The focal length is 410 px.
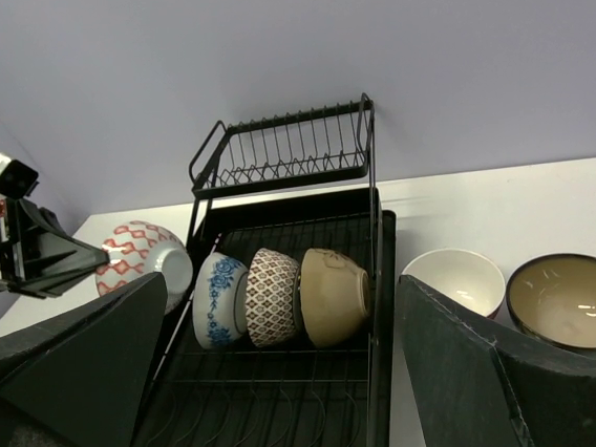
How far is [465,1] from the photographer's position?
0.56 meters

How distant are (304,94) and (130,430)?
25.27 inches

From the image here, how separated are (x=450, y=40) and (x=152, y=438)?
0.65 m

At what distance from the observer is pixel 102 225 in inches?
38.11

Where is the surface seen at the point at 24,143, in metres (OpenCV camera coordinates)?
(-0.613, -0.180, 0.911)

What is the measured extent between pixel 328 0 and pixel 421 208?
34.6cm

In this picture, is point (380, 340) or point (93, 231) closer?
point (380, 340)

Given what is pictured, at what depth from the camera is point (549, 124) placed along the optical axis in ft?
2.10

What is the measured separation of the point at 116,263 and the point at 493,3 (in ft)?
1.88

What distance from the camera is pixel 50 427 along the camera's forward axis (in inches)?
3.11

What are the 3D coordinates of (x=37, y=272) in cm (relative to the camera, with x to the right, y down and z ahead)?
(-26.3, 4.9, 40.8)

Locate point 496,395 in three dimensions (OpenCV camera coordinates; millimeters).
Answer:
(36, 31, 74)

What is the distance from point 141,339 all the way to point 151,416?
431 mm

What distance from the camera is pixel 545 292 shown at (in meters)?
0.46

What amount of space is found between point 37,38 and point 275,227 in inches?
21.57

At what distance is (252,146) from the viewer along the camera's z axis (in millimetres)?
768

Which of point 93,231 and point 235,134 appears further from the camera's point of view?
point 93,231

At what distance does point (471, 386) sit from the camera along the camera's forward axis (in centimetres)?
8.4

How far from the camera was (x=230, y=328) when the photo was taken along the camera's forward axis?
1.540 ft

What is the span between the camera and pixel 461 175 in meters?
0.72

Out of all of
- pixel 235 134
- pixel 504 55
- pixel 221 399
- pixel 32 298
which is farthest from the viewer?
pixel 32 298

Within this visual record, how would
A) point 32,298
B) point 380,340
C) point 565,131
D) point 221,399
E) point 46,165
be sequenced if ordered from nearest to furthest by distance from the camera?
point 380,340, point 221,399, point 565,131, point 32,298, point 46,165
